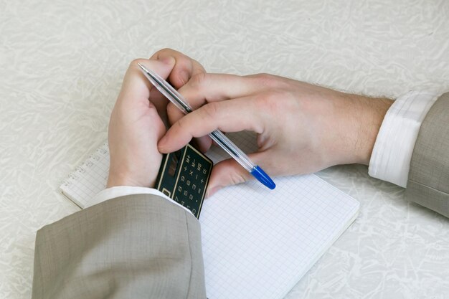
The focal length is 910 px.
i need the depth for the ballpoint pen
Answer:
745 mm.
i need the depth for the white shirt cuff at (124, 193)
Answer:
712 mm.
i need the depth for point (143, 15)
Answer:
899 mm.
i need the depth for point (274, 95)
Answer:
741 mm.
